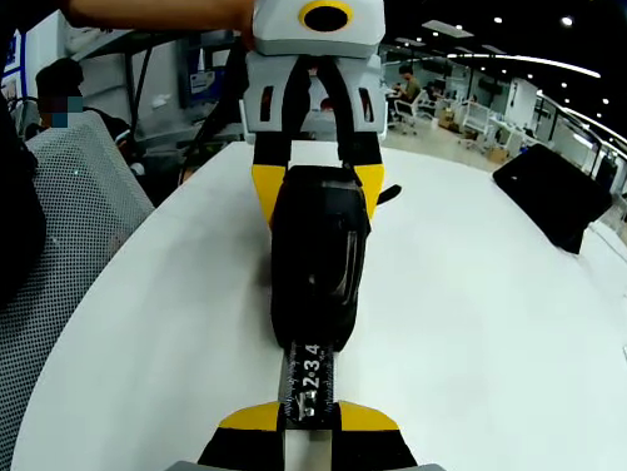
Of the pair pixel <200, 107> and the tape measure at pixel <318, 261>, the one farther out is pixel <200, 107>.
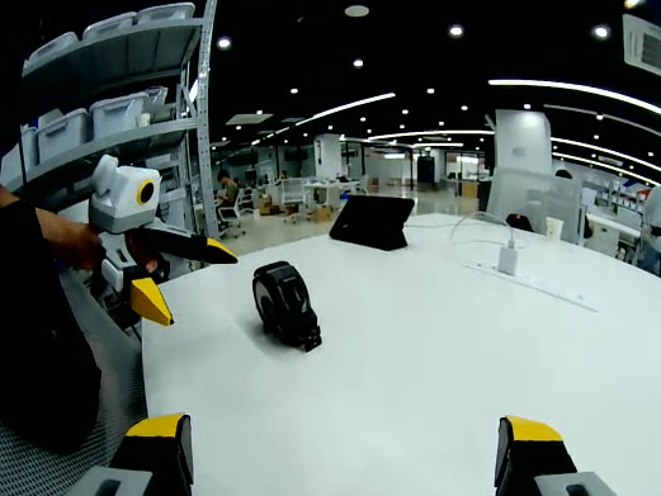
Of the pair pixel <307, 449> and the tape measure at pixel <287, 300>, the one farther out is the tape measure at pixel <287, 300>.
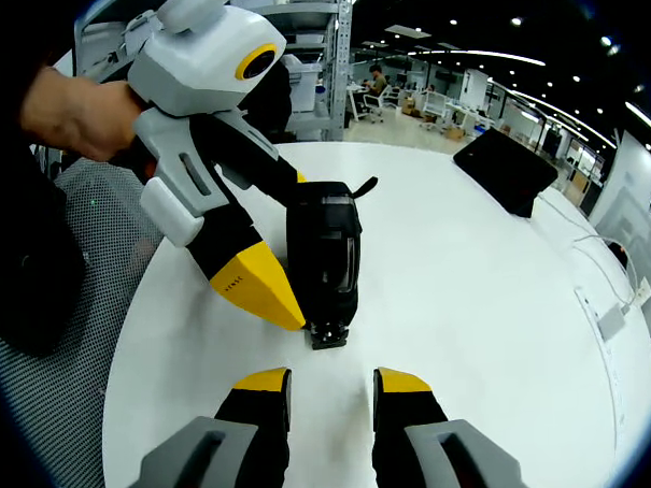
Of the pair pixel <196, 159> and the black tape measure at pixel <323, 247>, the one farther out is the black tape measure at pixel <323, 247>.
